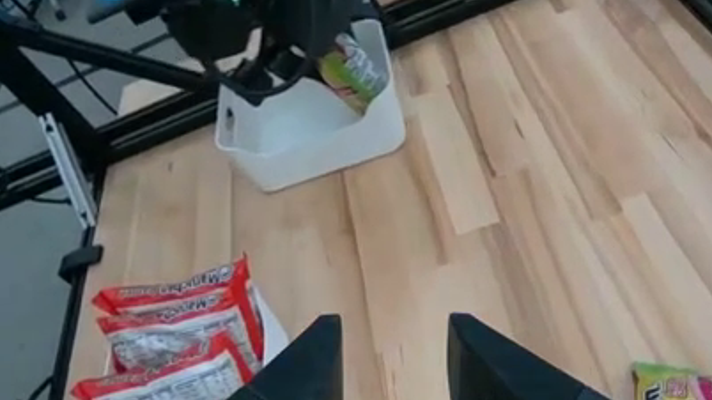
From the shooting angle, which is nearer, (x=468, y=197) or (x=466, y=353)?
(x=466, y=353)

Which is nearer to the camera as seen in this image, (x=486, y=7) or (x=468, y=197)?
(x=468, y=197)

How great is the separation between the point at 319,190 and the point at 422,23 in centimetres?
25.9

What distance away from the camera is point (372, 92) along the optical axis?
571 millimetres

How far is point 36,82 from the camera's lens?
0.698 m

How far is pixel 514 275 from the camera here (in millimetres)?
480

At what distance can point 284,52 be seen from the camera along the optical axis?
52.1 cm

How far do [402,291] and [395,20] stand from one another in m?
0.395

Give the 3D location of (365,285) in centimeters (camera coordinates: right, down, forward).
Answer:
(0.9, 8.0, 52.5)

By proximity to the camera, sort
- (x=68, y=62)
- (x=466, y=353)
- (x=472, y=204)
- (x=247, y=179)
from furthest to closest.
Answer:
(x=68, y=62), (x=247, y=179), (x=472, y=204), (x=466, y=353)

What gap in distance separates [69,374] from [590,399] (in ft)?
2.061

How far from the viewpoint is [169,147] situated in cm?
78.0

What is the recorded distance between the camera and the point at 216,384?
410mm

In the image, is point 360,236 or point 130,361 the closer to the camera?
point 130,361

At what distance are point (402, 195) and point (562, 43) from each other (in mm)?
250

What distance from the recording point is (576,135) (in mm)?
552

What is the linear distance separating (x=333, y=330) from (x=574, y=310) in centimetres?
39.5

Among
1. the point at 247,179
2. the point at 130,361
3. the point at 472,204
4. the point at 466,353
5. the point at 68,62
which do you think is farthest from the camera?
the point at 68,62

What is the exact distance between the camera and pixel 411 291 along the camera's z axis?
1.661 ft

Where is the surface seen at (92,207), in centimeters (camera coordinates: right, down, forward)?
(-34.3, 1.1, 74.0)

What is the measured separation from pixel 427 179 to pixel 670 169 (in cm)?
21.5

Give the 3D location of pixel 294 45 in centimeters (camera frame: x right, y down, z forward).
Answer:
(-5.3, -13.3, 50.5)

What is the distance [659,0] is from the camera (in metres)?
0.628
